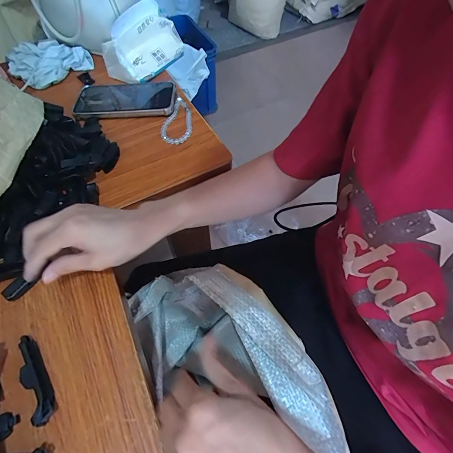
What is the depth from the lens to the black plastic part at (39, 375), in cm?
26.0
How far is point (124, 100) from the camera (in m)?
0.494
